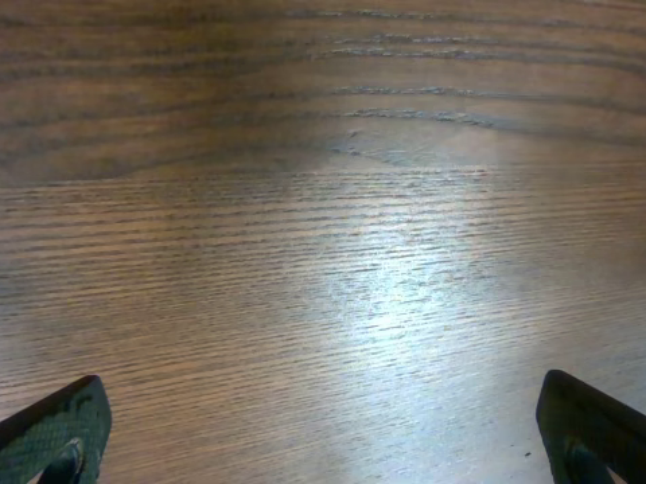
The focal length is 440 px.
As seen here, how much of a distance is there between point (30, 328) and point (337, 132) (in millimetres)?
91

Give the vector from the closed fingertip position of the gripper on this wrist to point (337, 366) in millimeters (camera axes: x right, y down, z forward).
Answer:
(5, 9, 54)

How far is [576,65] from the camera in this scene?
4.92 inches

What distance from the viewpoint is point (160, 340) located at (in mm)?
122

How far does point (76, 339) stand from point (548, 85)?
0.148 m

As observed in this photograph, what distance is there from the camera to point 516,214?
144 millimetres

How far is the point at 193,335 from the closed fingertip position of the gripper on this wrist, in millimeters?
48

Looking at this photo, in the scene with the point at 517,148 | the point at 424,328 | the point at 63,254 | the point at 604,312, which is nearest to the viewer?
the point at 63,254

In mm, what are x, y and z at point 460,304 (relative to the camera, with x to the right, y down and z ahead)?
(49, 22, 156)

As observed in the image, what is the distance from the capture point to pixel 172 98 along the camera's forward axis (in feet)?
0.312

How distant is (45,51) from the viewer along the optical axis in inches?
3.31

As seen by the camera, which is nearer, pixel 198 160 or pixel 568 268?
pixel 198 160

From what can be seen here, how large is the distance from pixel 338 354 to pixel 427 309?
0.034 metres

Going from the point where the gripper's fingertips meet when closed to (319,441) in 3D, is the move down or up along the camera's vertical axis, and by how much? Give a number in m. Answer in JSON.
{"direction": "down", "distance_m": 0.042}

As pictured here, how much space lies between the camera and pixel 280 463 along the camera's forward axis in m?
0.163

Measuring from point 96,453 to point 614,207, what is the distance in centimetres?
17.9

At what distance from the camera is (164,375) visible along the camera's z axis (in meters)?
0.128

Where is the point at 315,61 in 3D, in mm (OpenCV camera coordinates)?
(-2, -42, 101)

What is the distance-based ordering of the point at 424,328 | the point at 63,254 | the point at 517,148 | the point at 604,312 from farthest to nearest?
the point at 604,312 → the point at 424,328 → the point at 517,148 → the point at 63,254

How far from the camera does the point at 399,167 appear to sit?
121 mm

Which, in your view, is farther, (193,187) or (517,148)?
(517,148)

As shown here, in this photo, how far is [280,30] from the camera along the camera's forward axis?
0.096m

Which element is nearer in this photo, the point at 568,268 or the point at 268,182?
the point at 268,182

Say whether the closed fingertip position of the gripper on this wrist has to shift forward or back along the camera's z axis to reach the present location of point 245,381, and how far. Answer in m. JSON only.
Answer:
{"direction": "forward", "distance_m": 0.044}

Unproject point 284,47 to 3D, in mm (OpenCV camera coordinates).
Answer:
(-9, -43, 98)

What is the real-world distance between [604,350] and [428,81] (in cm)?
16.9

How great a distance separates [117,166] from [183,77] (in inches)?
0.97
